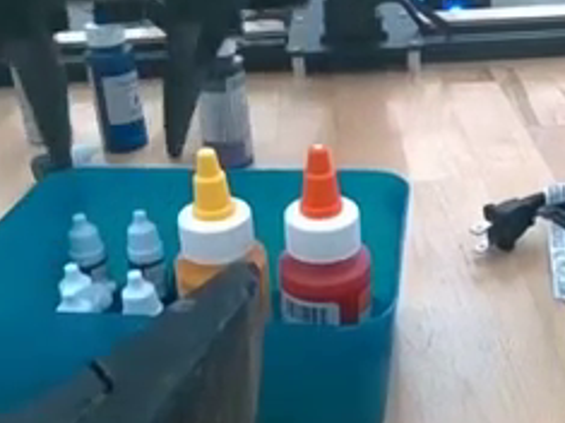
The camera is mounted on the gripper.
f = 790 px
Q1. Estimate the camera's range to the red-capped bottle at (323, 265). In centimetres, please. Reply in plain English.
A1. The estimated depth of the red-capped bottle at (323, 265) from the camera is 27.2 centimetres.

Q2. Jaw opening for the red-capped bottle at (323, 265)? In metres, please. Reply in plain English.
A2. The red-capped bottle at (323, 265) is roughly 0.026 metres across.

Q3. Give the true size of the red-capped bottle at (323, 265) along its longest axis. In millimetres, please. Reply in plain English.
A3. The length of the red-capped bottle at (323, 265) is about 62 millimetres.

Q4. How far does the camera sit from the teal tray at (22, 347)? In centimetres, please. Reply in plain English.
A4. The distance between the lens and the teal tray at (22, 347) is 28.5 centimetres.

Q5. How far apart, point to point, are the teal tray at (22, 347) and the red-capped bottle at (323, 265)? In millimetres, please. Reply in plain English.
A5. The teal tray at (22, 347) and the red-capped bottle at (323, 265) are 115 millimetres apart.

